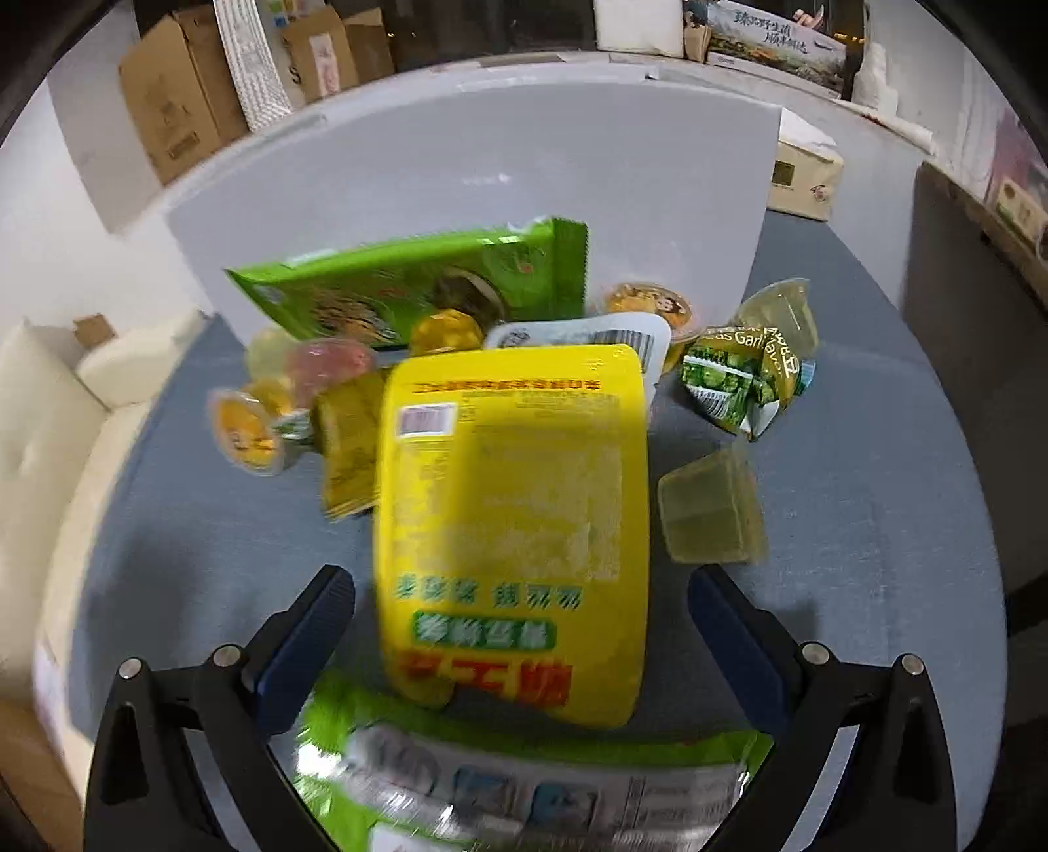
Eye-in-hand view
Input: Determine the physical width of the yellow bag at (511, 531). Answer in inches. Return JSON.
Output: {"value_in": 3.0}
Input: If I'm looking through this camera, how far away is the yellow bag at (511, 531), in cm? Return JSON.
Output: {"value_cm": 10.6}
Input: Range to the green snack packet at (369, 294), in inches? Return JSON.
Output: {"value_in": 5.6}
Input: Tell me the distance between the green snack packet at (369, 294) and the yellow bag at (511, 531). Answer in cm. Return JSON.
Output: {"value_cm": 10.7}
